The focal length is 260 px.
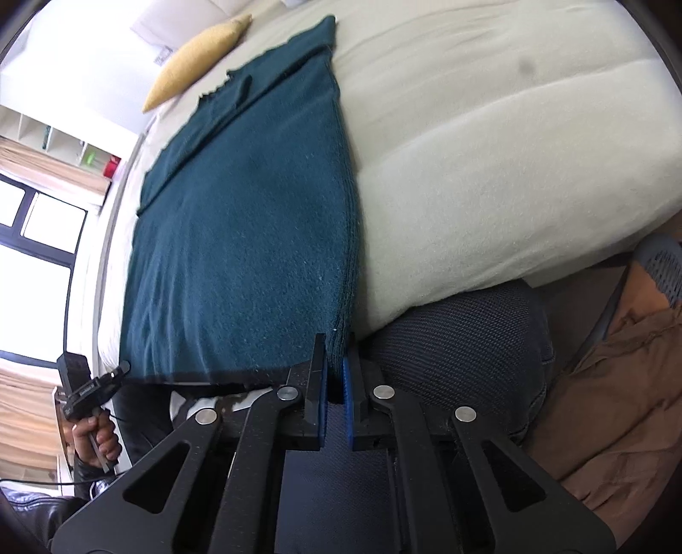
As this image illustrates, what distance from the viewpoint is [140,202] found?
1.704ft

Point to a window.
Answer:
(30,239)

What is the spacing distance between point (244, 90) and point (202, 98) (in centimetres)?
25.6

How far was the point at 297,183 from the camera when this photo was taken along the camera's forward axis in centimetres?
19.6

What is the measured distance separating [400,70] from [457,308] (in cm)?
21.8

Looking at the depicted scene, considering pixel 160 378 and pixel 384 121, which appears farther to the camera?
pixel 160 378

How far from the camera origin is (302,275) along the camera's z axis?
0.166 metres

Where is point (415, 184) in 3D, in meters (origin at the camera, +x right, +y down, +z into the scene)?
(0.047, -0.053, 0.140)

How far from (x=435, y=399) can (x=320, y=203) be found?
0.138 m

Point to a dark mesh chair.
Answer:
(460, 337)

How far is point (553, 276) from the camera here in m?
0.103

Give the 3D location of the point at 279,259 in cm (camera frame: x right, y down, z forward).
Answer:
(-3.8, -1.1, 18.3)

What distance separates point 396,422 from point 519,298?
9.3 centimetres

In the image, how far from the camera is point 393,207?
0.475 feet

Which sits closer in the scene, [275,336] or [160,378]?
[275,336]

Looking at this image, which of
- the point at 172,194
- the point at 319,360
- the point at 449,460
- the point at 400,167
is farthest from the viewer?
the point at 172,194

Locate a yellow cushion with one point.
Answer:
(196, 60)

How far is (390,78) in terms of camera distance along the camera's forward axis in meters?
0.188

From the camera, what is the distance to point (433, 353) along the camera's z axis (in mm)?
116

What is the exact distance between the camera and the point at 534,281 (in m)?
0.109
